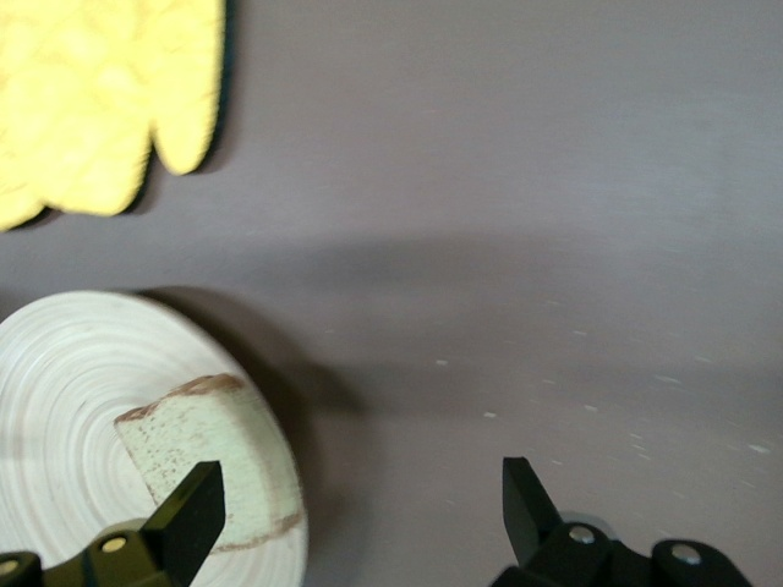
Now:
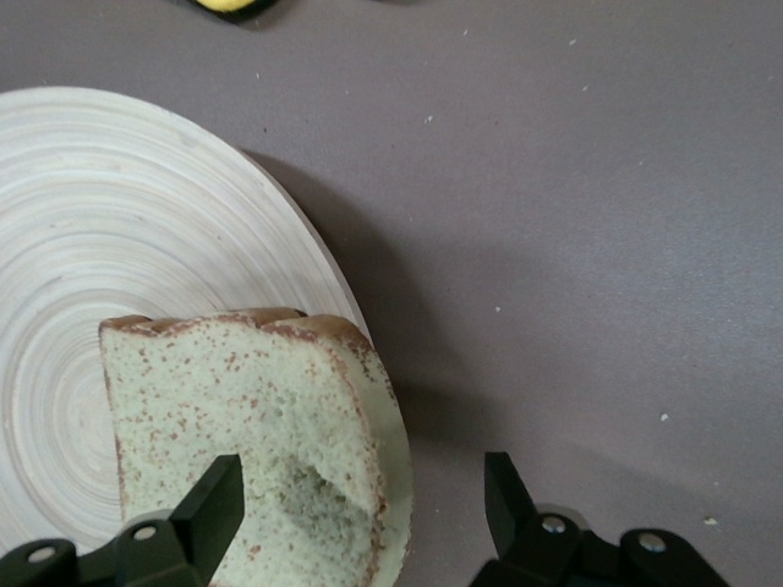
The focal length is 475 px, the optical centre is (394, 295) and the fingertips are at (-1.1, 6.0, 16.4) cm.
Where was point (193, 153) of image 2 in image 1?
[123, 310]
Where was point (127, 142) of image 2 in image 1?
[89, 314]
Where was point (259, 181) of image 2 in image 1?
[162, 314]
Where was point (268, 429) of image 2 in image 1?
[209, 448]
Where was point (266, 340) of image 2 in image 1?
[191, 400]
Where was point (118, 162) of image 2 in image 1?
[89, 325]
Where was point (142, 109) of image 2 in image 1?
[87, 296]
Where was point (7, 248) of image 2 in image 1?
[50, 395]
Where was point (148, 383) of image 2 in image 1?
[150, 445]
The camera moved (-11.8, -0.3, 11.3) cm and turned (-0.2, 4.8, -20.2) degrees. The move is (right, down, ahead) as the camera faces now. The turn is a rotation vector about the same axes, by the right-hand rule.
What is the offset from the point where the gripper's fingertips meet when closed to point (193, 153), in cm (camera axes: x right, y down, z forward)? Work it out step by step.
In image 1: (123, 310)
Lens distortion: small
With the camera's turn undone = (123, 310) rotated by (0.2, -4.8, 20.2) degrees = (81, 202)
Disparity in x = 81 - 193 = -112 px
Pixels from centre = 81 - 394 = -313 px
Depth = (focal length * move right - pixels from centre * move ahead) / disparity = (475 * (-11.8) - (-313) * 11.3) / (-112) = (-5605 - (-3536.9)) / (-112) = -2068.1 / (-112) = 18.5 cm
Right of the camera = (x - centre x) * depth / focal length = (193 - 394) * 18.5 / 475 = -7.8 cm
Down from the camera = (y - centre y) * depth / focal length = (153 - 295) * 18.5 / 475 = -5.5 cm
From the fingertips = (right, down, depth) - fingertips = (-7.8, -5.5, 18.5) - (-1.1, 6.0, 16.4) = (-6.7, -11.5, 2.1) cm
Between the fingers? no
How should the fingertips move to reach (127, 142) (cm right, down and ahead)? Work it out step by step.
In image 1: (89, 314)
Lens distortion: small
With the camera's turn undone = (89, 314) rotated by (0.2, -4.8, 20.2) degrees = (44, 193)
Disparity in x = 44 - 127 = -83 px
Pixels from centre = 44 - 394 = -350 px
Depth = (focal length * move right - pixels from centre * move ahead) / disparity = (475 * (-11.8) - (-350) * 11.3) / (-83) = (-5605 - (-3955)) / (-83) = -1650 / (-83) = 19.9 cm
Right of the camera = (x - centre x) * depth / focal length = (127 - 394) * 19.9 / 475 = -11.2 cm
Down from the camera = (y - centre y) * depth / focal length = (142 - 295) * 19.9 / 475 = -6.4 cm
From the fingertips = (right, down, depth) - fingertips = (-11.2, -6.4, 19.9) - (-1.1, 6.0, 16.4) = (-10.1, -12.4, 3.5) cm
Between the fingers? no
